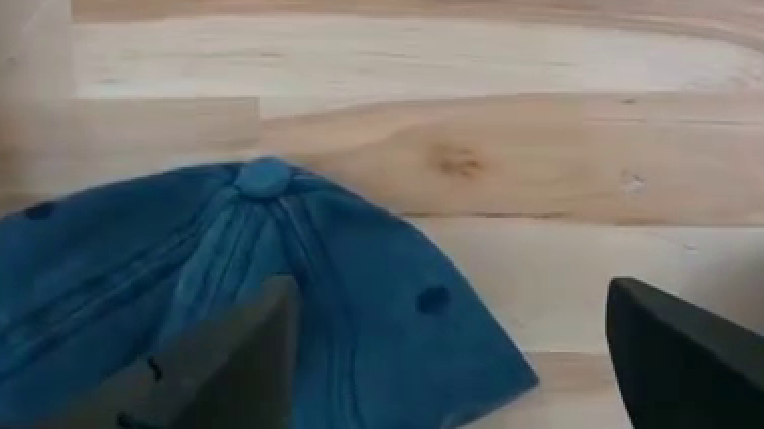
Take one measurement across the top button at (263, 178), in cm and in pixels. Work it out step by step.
Actual span ≈ 1.9 cm
Opposite edges: (236, 178), (291, 178)
Apparent span = 291 - 236 = 55 px
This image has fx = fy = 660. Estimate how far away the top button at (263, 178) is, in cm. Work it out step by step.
Distance from the camera = focal length × actual span / apparent span = 660 × 1.9 / 55 = 22.8 cm
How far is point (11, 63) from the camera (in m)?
0.253
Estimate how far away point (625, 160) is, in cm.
22.1
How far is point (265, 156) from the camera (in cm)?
24.2
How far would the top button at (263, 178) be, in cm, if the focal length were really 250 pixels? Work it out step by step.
Distance from the camera = focal length × actual span / apparent span = 250 × 1.9 / 55 = 8.6 cm
